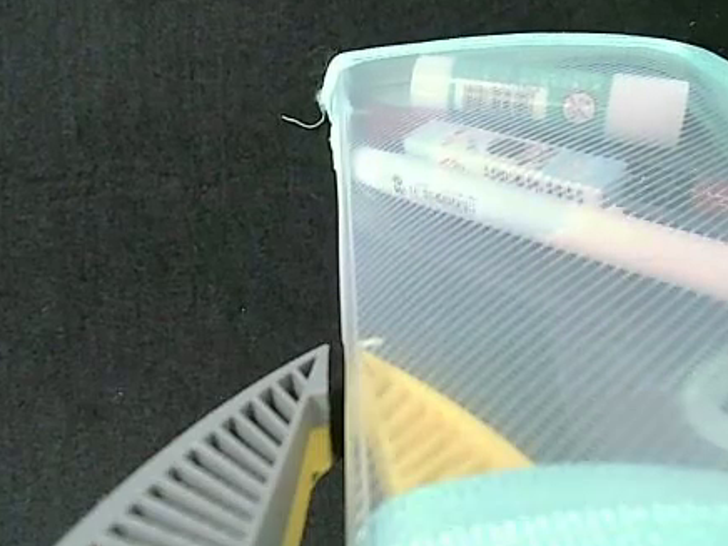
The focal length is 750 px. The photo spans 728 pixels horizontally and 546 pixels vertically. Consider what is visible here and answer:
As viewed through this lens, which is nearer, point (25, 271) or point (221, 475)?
point (221, 475)

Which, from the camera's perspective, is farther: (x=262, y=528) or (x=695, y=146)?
(x=695, y=146)

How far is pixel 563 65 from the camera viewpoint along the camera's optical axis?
0.235 m

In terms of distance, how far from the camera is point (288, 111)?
0.261m

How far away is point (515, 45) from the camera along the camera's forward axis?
24.4 centimetres

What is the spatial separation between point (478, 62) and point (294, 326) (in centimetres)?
10.7

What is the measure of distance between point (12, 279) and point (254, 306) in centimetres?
8.8

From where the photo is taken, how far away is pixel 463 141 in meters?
0.227

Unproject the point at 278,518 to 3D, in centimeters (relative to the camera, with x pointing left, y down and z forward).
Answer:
(1.2, 3.4, 10.5)

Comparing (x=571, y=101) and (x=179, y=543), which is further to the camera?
(x=571, y=101)

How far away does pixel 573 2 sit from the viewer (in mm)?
247

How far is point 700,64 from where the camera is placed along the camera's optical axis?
234mm

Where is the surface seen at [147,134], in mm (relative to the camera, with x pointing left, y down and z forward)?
(76, -49, 268)

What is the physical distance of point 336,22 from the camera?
259mm

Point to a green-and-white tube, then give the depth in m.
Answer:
(530,91), 0.232 m

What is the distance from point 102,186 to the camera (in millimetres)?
270

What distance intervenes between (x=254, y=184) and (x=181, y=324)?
0.180 feet

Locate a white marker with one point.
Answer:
[647, 252]

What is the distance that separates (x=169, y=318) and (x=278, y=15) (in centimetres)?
11.1
